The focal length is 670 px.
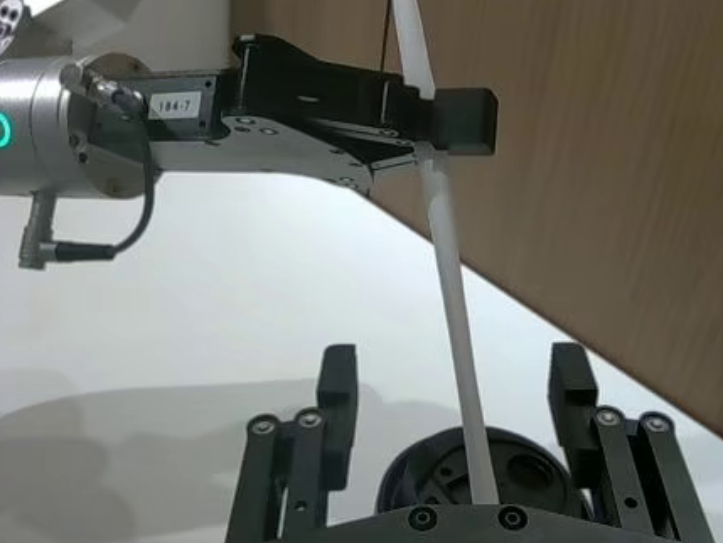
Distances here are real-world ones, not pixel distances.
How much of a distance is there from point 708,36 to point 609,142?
104 millimetres

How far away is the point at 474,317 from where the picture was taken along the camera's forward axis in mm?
562

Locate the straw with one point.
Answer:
(444, 265)

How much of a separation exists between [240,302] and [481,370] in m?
0.197

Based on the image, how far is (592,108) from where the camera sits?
477mm

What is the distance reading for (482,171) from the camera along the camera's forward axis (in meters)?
0.593

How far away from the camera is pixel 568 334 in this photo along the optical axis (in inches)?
21.90

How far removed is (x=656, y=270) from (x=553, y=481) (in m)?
0.255

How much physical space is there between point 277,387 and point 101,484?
123 millimetres

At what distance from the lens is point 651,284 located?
475 millimetres

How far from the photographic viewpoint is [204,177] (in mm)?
713

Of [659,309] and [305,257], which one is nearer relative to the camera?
[659,309]

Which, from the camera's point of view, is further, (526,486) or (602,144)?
(602,144)

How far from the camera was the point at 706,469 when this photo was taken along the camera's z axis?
0.430 meters

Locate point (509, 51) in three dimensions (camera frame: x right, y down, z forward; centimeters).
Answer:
(12.2, -18.1, 52.8)

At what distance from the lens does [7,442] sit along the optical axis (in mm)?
405

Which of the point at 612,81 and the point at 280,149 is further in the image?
the point at 612,81

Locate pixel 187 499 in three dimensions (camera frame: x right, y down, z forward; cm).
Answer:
(-9.5, 12.6, 38.1)
